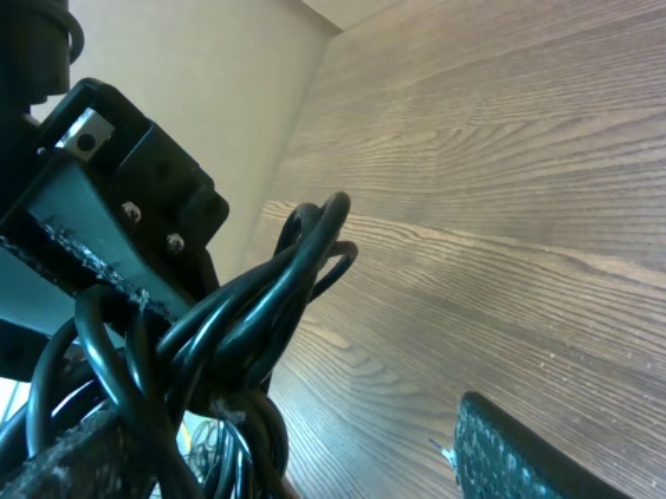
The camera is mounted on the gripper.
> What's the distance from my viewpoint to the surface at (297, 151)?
It's about 0.907 m away.
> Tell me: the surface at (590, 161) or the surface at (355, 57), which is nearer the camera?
It's the surface at (590, 161).
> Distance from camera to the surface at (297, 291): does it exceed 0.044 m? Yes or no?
Yes.
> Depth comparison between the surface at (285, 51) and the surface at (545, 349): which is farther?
That would be the surface at (285, 51).
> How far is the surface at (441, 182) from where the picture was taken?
I'd say 0.521 m.
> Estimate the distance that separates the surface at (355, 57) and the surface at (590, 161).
Looks like 0.551 m.
